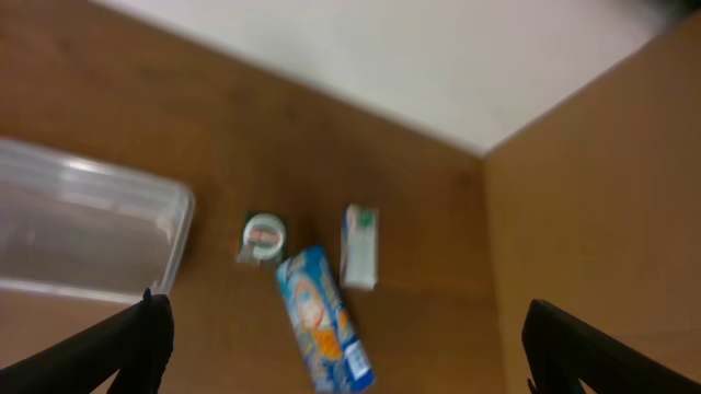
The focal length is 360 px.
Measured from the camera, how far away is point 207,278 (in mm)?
462

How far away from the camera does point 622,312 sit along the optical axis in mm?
479

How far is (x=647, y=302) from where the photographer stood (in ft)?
1.498

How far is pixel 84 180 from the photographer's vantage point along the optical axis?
0.446 metres

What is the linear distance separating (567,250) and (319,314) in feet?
1.355

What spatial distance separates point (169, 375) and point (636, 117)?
717 mm

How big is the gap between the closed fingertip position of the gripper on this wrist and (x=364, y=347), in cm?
45.7

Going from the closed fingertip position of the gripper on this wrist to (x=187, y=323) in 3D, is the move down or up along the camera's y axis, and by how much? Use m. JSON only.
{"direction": "down", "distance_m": 0.122}

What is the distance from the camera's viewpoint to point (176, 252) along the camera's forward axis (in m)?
0.447

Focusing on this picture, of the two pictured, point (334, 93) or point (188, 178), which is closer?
point (188, 178)

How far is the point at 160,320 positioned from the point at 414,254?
1.808 feet

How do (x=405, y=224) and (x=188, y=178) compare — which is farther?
(x=405, y=224)

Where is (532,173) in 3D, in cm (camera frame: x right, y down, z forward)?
(34.6, -4.1, 66.0)

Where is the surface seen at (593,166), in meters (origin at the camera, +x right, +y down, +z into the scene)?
(0.390, -0.045, 0.559)

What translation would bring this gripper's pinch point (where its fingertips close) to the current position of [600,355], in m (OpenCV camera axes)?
(0.049, -0.004, -0.027)

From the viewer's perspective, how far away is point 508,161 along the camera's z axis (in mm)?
718

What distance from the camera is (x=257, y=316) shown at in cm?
47.0

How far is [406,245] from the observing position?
612 mm

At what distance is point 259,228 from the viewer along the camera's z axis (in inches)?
19.29

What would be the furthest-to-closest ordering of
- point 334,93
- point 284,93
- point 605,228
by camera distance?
point 334,93
point 284,93
point 605,228

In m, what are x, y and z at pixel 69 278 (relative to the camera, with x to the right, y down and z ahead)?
(-0.317, 0.095, 0.402)

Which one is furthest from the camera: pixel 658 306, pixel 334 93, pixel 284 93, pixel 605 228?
pixel 334 93

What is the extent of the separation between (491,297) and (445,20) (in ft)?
1.560

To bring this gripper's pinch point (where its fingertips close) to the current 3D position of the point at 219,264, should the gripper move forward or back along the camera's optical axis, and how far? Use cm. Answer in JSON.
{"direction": "forward", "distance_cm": 38.1}

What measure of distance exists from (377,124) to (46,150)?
510mm

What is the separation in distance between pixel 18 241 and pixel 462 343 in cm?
62.2

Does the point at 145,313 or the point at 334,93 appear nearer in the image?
the point at 145,313
